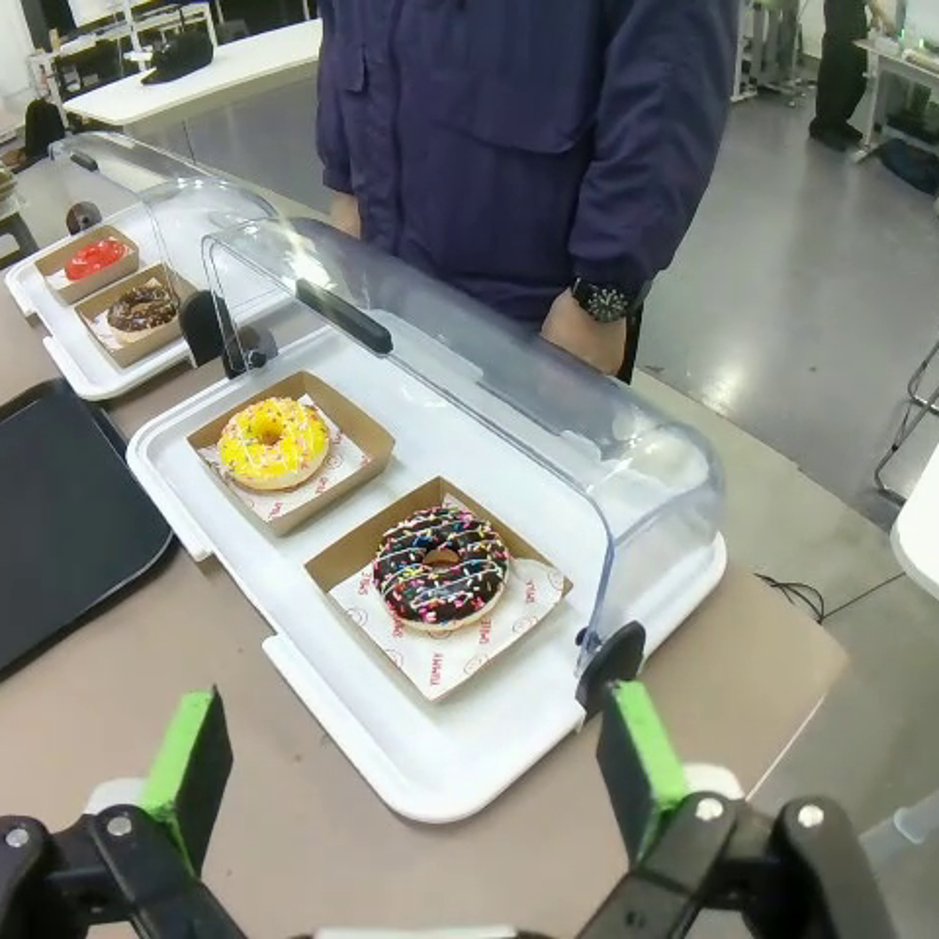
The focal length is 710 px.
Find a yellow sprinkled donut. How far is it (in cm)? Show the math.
Position in the image: (274, 445)
Edge pixels: (225, 469), (323, 420)
Size in pixels = sqrt((323 - 225)^2 + (469 - 420)^2) = 110 px
Physical size: about 8.7 cm
Depth = focal length * physical size / size in pixels = 710 * 8.7 / 110 = 56.2 cm
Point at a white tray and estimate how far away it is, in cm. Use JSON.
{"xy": [439, 761], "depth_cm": 39.8}
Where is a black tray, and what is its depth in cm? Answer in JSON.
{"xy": [26, 527], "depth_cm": 60.8}
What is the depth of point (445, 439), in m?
0.577
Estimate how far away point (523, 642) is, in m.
0.440
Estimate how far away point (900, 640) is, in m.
1.097
